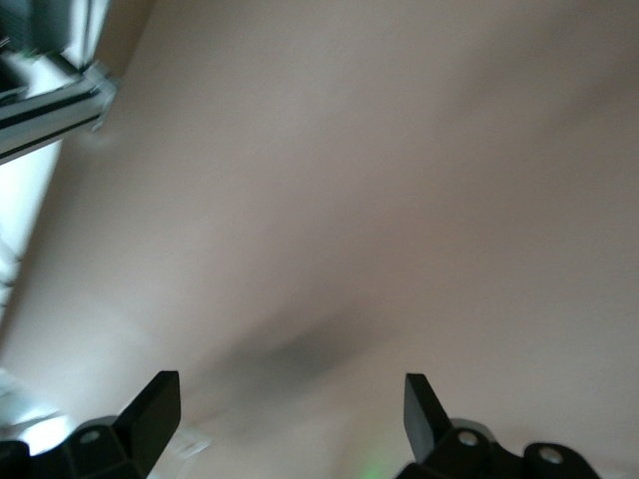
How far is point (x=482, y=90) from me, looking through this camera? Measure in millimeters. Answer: 368 millimeters
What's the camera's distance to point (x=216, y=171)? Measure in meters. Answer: 0.505 meters
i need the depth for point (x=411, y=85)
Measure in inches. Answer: 15.2 inches
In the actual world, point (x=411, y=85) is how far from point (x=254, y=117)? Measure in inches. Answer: 7.2 inches
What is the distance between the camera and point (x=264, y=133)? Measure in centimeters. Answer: 46.0 centimeters
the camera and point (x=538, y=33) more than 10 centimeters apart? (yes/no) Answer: Yes
